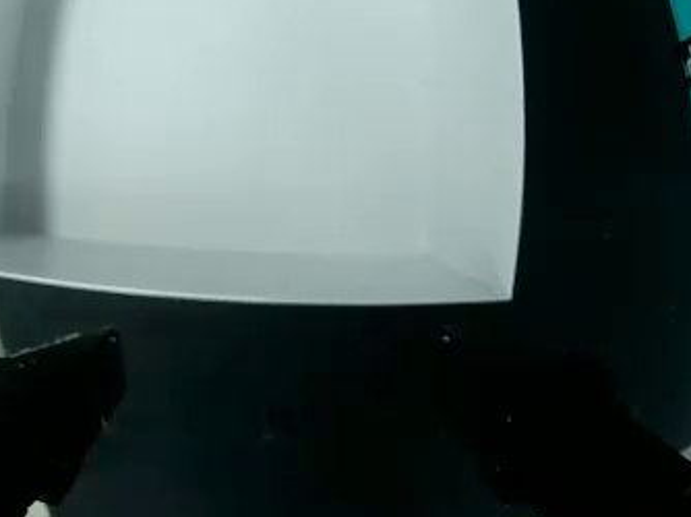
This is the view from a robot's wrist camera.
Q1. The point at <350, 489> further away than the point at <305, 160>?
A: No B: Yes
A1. B: Yes

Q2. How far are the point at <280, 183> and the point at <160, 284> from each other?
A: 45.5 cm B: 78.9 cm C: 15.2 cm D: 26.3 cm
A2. C: 15.2 cm

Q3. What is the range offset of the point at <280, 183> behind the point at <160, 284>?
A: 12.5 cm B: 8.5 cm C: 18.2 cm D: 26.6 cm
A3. A: 12.5 cm

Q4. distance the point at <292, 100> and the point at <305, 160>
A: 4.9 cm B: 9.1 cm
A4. A: 4.9 cm

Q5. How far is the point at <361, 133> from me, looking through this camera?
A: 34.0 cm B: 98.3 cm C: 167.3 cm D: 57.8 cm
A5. A: 34.0 cm

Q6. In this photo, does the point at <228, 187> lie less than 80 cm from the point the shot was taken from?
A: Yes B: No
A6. A: Yes

